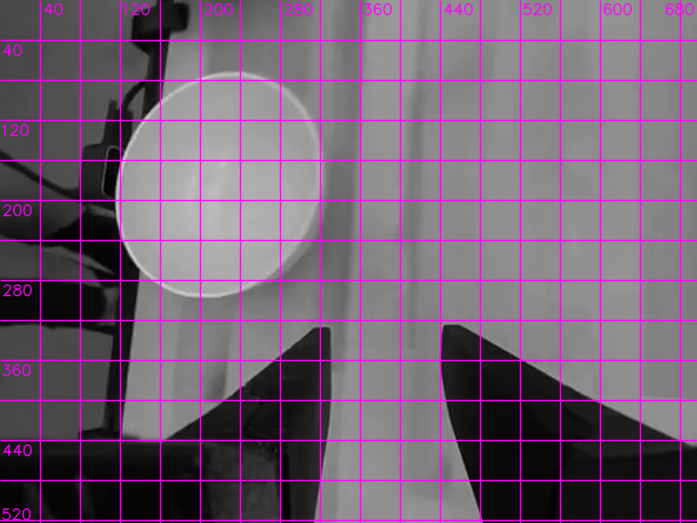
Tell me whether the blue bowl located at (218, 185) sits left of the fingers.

Yes.

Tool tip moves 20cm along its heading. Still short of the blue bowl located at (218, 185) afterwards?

Yes.

